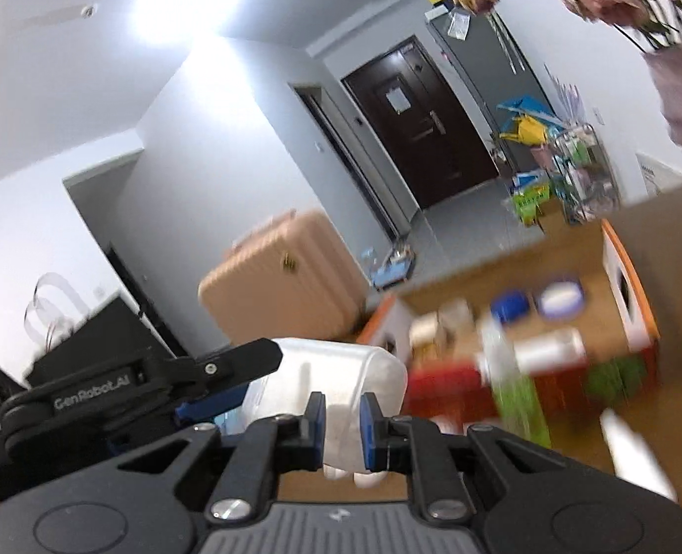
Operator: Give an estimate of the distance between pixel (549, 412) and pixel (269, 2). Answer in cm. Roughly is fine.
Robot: 362
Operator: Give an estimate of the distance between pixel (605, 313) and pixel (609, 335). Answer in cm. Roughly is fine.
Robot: 4
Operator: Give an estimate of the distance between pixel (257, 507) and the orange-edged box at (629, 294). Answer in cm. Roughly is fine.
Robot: 36
